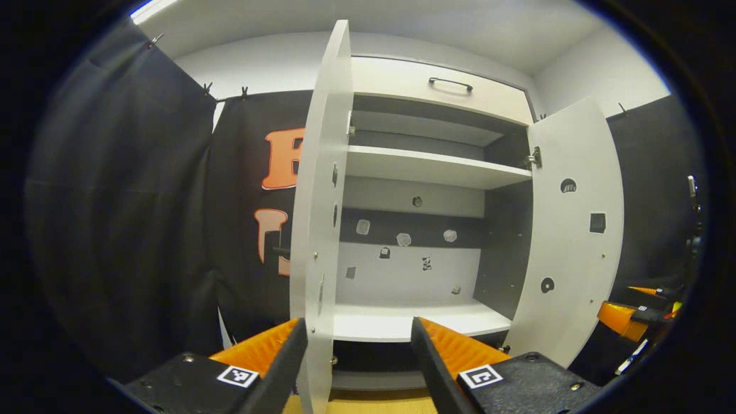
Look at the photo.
pixel (x=178, y=217) rearward offset from pixel (x=489, y=335) ... 3.1 inches
depth reading for the black handle at (x=449, y=83) ... 8.6 inches
3D distance between the white shoe cabinet at (x=435, y=166) and pixel (x=230, y=187) ... 14.4 inches
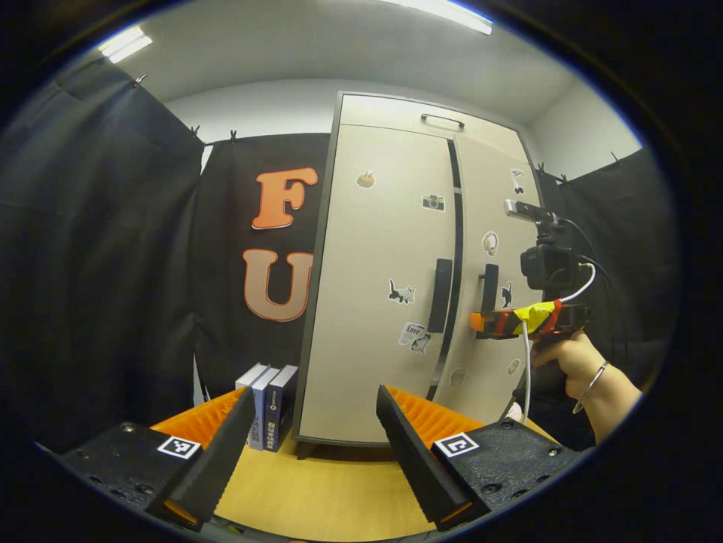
pixel (x=199, y=163) rearward offset from pixel (x=401, y=369) ... 18.5 inches
depth reading for pixel (x=324, y=385) ... 17.1 inches
3D distance between the tall beige double-door shoe cabinet at (x=393, y=286) and pixel (x=324, y=385) ... 10.4 inches
